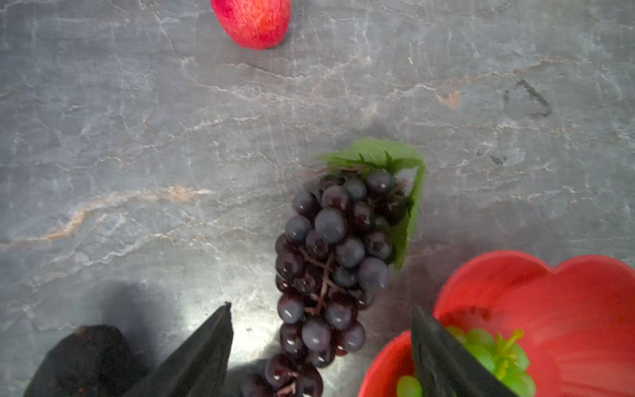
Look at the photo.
Which side of the leaf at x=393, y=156, right or left in the camera view, faces away from the red apple?
(A) left (B) right
-> (B)
Treating the picture as a map oriented with north at the top, which is further south: the leaf or the red apple?
(A) the red apple (B) the leaf
-> (B)
Approaching the leaf to sweep it over to the red apple: come at it from the right or left, in camera terms?
(A) left (B) right
-> (B)
